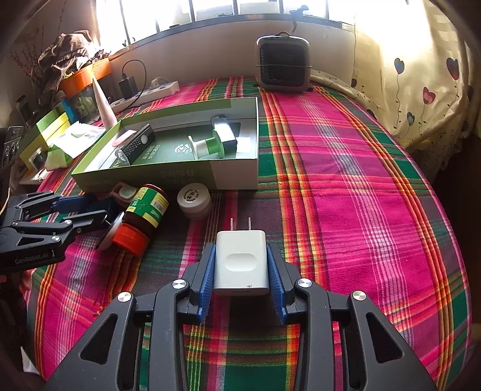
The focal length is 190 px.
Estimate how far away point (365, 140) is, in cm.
21.2
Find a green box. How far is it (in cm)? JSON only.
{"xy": [167, 164], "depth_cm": 14.9}
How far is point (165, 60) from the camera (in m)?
0.47
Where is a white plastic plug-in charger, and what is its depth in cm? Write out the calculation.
Pixel: (241, 251)
Endpoints: (215, 257), (266, 256)
Size in pixels = √((266 - 215)² + (257 - 256)²) = 51 px
Real size ≈ 3.1 cm
Distance from the camera = focal length × real size / size in pixels = 190 × 3.1 / 51 = 11.5 cm
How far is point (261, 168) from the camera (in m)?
0.19
